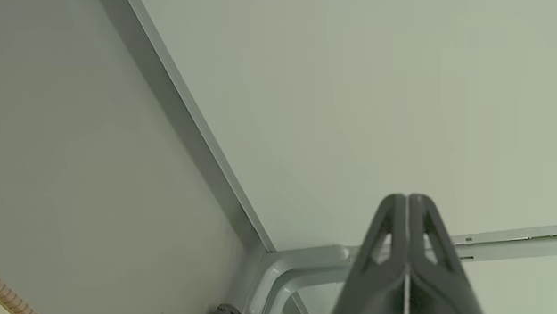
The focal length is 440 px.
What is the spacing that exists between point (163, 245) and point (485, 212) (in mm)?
550

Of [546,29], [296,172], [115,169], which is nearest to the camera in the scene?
[546,29]

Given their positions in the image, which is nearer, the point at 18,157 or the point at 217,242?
the point at 18,157

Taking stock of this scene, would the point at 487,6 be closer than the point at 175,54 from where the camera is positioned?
Yes

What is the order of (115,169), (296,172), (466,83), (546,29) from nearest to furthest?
1. (546,29)
2. (466,83)
3. (115,169)
4. (296,172)

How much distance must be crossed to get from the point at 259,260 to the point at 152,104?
15.81 inches

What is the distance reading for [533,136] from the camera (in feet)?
2.039

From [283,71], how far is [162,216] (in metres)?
0.303

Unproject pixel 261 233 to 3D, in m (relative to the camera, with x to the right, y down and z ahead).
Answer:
(-0.030, 0.152, 0.903)

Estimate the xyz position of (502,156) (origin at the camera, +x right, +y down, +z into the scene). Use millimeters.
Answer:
(361, -3, 658)

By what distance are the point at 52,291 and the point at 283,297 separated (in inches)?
18.17

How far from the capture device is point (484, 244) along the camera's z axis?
783 millimetres

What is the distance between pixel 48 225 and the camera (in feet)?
1.938

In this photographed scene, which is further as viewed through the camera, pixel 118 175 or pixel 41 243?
pixel 118 175

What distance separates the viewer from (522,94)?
589 millimetres

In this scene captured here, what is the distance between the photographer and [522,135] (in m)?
0.625

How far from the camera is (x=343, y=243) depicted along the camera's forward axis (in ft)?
2.847

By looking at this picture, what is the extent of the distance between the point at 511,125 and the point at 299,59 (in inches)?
13.33

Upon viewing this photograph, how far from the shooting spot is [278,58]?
0.673 meters

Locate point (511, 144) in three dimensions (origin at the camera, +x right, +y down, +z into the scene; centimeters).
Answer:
(36.8, -2.4, 64.0)

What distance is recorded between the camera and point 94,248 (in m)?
0.640

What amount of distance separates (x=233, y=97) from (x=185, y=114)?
4.94 inches

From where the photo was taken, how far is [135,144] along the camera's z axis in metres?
0.737
